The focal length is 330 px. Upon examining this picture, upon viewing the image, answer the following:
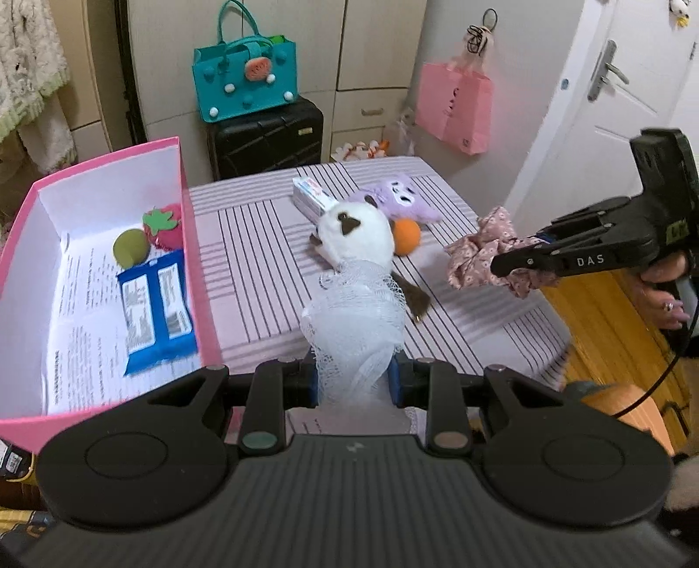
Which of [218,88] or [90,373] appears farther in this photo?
[218,88]

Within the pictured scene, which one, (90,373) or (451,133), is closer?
(90,373)

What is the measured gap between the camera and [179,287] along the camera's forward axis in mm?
286

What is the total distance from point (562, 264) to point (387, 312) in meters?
0.149

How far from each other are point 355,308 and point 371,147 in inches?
52.06

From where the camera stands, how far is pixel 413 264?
380mm

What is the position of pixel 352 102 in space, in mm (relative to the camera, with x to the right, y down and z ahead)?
(0, -666, 1181)

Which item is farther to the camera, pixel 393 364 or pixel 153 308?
pixel 153 308

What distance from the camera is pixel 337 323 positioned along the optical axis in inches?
5.37

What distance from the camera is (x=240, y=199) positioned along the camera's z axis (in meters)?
0.413

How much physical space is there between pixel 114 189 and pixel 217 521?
40.2 centimetres

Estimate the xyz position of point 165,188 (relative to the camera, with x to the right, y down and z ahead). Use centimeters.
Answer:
(-22.7, -9.9, 34.0)

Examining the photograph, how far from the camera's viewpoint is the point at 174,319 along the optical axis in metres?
0.262

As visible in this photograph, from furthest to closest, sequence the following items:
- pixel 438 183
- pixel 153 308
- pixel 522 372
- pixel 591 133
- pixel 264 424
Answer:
pixel 591 133 → pixel 438 183 → pixel 522 372 → pixel 153 308 → pixel 264 424

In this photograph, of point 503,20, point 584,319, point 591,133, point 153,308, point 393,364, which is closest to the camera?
point 393,364

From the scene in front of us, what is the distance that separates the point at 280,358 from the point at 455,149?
1.073 meters

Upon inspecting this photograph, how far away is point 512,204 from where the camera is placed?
39.24 inches

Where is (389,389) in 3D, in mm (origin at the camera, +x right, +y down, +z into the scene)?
(16, 50, 132)

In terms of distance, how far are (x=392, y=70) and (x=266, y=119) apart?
618mm

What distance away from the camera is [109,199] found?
0.310 metres

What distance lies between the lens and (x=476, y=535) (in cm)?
3.3

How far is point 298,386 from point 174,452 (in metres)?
0.058

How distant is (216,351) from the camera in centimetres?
23.4
